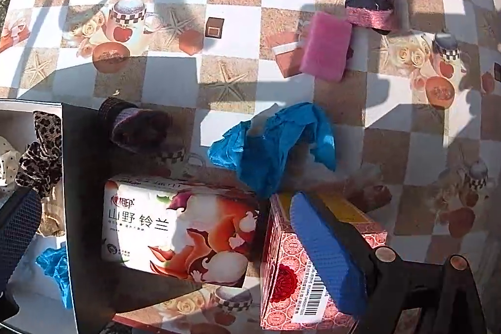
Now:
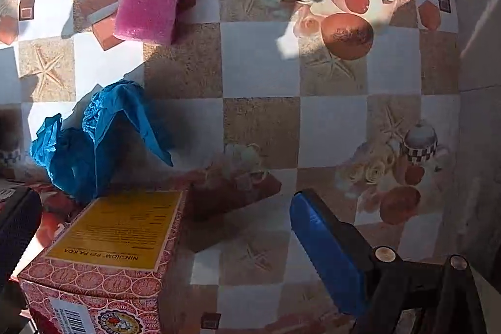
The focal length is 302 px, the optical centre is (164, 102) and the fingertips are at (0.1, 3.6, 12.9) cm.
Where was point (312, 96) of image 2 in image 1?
[417, 133]
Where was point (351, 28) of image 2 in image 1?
[442, 87]
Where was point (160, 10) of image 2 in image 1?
[337, 57]
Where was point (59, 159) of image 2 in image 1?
[244, 160]
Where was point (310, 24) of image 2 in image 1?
[419, 82]
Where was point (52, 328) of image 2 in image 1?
[290, 283]
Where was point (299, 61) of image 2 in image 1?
[411, 107]
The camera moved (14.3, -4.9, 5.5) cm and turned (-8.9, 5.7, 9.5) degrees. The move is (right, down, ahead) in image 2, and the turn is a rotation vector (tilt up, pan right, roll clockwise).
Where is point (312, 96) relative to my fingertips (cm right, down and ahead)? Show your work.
Same point in image 1: (417, 133)
Lens distortion: too large to triangulate
Depth ≈ 23.2 cm
Right of the camera ≈ 12.4 cm
Down from the camera ≈ -0.5 cm
From the fingertips = (right, down, depth) - fingertips = (12.4, -0.5, 23.2) - (0.1, 3.6, 12.9) = (12.3, -4.1, 10.3) cm
Between the fingers? no
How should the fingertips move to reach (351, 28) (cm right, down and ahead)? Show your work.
Same point in image 1: (442, 87)
Lens distortion: too large to triangulate
Depth ≈ 22.0 cm
Right of the camera ≈ 16.2 cm
Down from the camera ≈ -6.4 cm
From the fingertips = (right, down, depth) - fingertips = (16.2, -6.4, 22.0) - (0.1, 3.6, 12.9) = (16.1, -10.0, 9.1) cm
Between the fingers? no
